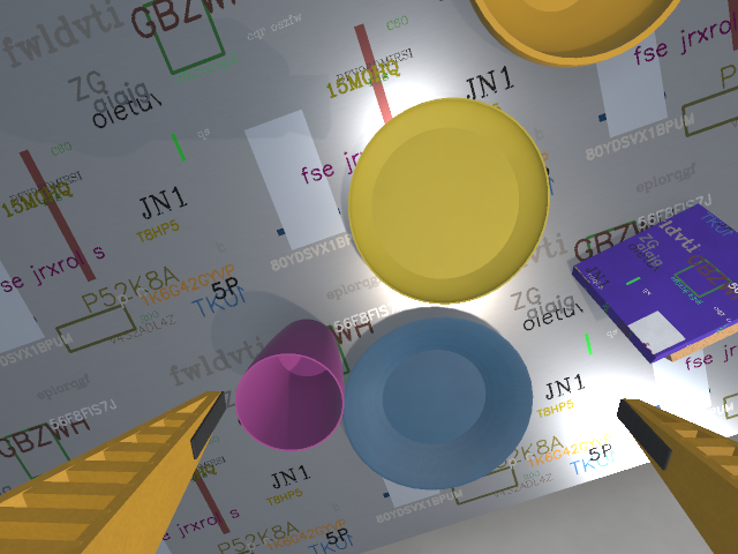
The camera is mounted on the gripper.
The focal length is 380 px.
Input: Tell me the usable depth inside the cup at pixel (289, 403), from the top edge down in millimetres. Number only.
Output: 96
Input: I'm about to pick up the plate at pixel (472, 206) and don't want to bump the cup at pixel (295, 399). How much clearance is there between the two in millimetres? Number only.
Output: 67
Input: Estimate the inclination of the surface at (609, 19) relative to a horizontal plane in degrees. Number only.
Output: 30
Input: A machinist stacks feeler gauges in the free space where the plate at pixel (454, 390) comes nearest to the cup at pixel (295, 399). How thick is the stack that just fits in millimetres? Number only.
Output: 13
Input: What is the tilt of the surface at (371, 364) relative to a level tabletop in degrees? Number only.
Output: 28
